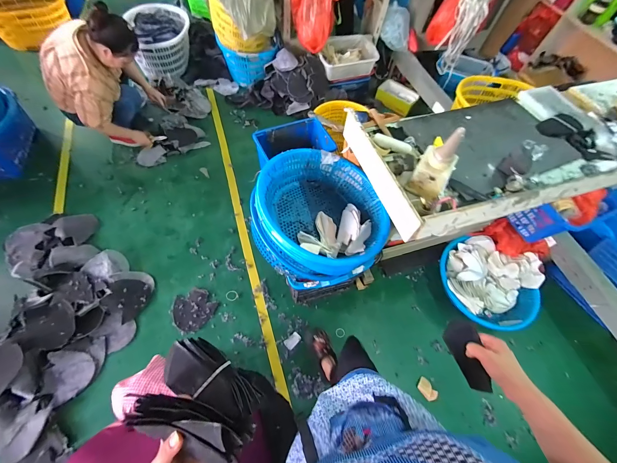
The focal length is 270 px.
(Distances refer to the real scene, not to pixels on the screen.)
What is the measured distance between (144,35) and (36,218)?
131.4cm

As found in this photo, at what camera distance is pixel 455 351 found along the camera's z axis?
516mm

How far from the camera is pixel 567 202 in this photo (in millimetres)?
1096

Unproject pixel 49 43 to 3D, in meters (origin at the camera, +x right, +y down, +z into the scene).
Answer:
(-1.229, -0.893, 1.261)

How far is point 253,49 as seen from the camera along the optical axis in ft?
5.859

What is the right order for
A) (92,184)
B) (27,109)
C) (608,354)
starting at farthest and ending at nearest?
1. (27,109)
2. (92,184)
3. (608,354)

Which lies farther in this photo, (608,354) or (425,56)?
(425,56)

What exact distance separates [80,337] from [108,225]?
23.07 inches

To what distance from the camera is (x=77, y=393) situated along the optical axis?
112.6 centimetres

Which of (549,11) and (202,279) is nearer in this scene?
(202,279)

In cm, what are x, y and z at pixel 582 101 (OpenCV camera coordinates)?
(112.6, -53.5, 109.2)

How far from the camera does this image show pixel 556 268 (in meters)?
1.338

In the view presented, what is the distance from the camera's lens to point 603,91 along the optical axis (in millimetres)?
1124

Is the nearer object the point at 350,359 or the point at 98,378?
the point at 350,359

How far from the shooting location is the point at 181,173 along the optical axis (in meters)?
1.685

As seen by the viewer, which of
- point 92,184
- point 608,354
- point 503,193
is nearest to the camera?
point 503,193

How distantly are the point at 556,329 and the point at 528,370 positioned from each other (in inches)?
9.28

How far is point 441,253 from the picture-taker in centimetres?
145.8

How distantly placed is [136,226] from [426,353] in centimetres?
169.3

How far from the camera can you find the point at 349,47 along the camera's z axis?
79.29 inches

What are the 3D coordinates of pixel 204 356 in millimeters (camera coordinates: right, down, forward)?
(-151, 181, 385)

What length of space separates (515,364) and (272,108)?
201.9cm

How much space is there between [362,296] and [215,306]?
2.482 ft
